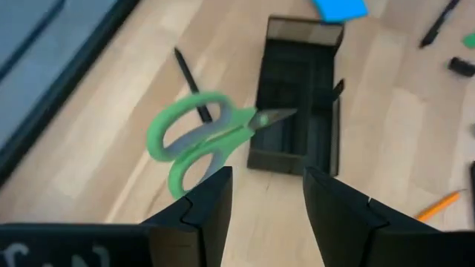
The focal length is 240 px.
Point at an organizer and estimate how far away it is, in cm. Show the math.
Position in the image: (295, 144)
Edge pixels: (257, 90), (340, 102)
Apparent span = sqrt((340 - 257)^2 + (102 - 90)^2) = 84 px
Actual span ≈ 11.5 cm
Distance from the camera = focal length * actual span / apparent span = 240 * 11.5 / 84 = 32.9 cm
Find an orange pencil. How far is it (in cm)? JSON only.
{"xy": [450, 199], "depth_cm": 29.1}
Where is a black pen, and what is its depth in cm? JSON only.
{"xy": [431, 34], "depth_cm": 36.4}
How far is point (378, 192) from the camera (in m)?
0.296
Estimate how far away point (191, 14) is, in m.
0.385
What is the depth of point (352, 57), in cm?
35.9
